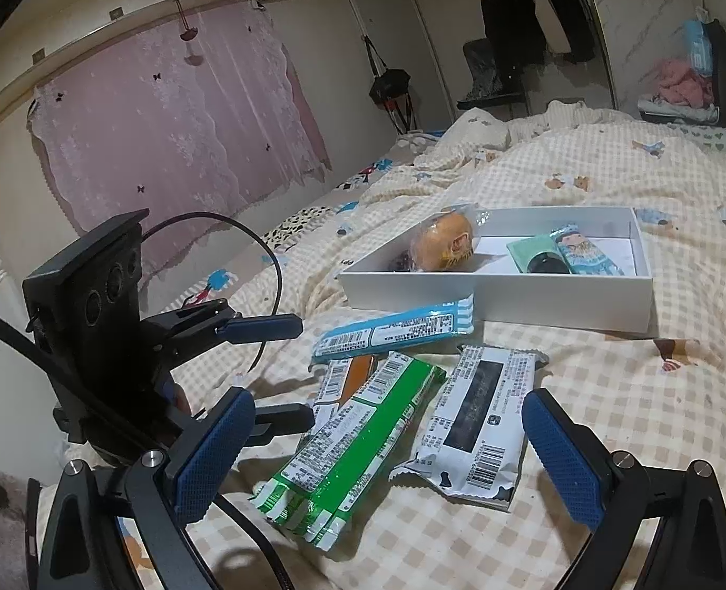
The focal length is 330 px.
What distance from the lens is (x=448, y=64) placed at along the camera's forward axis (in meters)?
2.237

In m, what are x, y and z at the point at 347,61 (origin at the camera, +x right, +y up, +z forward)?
(-0.128, 1.521, 1.723)

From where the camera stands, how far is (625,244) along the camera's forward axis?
255mm

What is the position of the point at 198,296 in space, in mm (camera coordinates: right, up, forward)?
(-545, -6, 982)

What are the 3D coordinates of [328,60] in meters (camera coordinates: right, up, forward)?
(-0.243, 1.452, 1.629)

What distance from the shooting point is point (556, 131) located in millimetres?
520

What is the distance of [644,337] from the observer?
14.7 centimetres

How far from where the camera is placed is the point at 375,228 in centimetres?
58.7

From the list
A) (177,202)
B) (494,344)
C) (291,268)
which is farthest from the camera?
(177,202)

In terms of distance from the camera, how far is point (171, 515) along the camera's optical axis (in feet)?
0.162

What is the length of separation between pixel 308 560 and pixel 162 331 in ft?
0.550

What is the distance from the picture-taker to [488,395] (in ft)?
0.488

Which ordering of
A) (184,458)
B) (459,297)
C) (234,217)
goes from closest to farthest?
(184,458)
(459,297)
(234,217)

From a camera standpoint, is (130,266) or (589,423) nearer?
(589,423)

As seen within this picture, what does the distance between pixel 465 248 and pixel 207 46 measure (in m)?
1.716

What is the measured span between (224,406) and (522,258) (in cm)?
27.7

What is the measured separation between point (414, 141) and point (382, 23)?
1256mm

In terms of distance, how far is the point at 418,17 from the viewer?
2011mm

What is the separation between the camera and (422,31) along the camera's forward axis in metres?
2.082

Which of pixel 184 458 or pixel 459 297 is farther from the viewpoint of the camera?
pixel 459 297

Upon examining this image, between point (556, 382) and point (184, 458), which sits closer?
point (184, 458)

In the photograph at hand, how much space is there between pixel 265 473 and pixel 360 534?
0.061m

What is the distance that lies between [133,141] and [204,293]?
845mm
